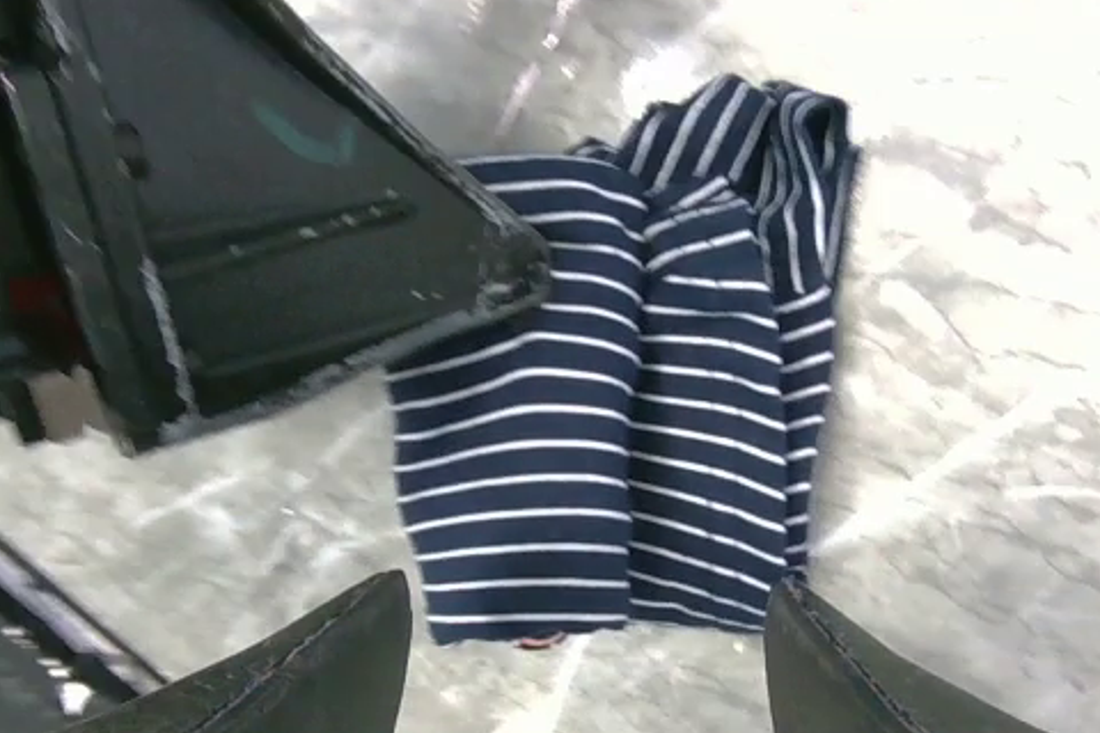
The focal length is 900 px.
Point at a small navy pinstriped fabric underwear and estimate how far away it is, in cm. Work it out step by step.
Location: (608, 445)
Opposite edges: (583, 630), (639, 120)
Apparent span = √((639 - 583)² + (630 - 120)²) = 513 px
Real span ≈ 10.7 cm
Depth = focal length · real span / apparent span = 900 · 10.7 / 513 = 18.8 cm
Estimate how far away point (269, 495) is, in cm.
23.6
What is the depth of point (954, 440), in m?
0.188
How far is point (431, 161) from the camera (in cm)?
15.1
